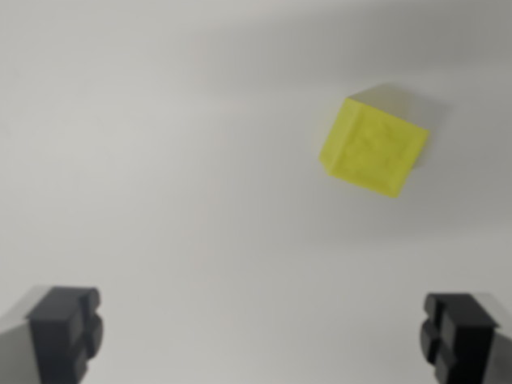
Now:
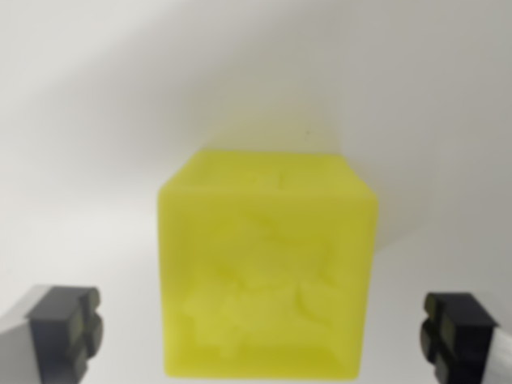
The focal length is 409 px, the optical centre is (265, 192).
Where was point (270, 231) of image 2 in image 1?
[388, 129]
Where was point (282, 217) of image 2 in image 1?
[393, 125]
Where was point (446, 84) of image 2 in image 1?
[454, 106]
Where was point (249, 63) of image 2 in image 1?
[382, 68]
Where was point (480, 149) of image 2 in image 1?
[457, 138]
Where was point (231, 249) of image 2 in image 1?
[372, 130]
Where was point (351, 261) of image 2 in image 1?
[409, 149]
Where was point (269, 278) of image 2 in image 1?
[379, 146]
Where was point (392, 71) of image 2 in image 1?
[436, 93]
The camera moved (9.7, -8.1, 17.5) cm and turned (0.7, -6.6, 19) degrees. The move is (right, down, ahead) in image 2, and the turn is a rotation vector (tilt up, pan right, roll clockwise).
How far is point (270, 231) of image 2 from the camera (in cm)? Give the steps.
Same point in image 1: (388, 129)
Lens distortion: small
Without the rotation = (388, 129) rotated by (-0.7, 6.6, -19) degrees = (412, 86)
Shift in y = 86 - 231 = -145 px
Pixels from centre = 86 - 192 = -106 px
Depth = (focal length × move down - pixels from centre × move ahead) / shift = (409 × (-8.1) - (-106) × 17.5) / (-145) = (-3312.9 - (-1855)) / (-145) = -1457.9 / (-145) = 10.1 cm
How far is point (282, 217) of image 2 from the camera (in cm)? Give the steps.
Same point in image 1: (393, 125)
Lens distortion: small
Without the rotation = (393, 125) rotated by (-0.7, 6.6, -19) degrees = (416, 80)
Shift in y = 80 - 217 = -137 px
Pixels from centre = 80 - 192 = -112 px
Depth = (focal length × move down - pixels from centre × move ahead) / shift = (409 × (-8.1) - (-112) × 17.5) / (-137) = (-3312.9 - (-1960)) / (-137) = -1352.9 / (-137) = 9.9 cm
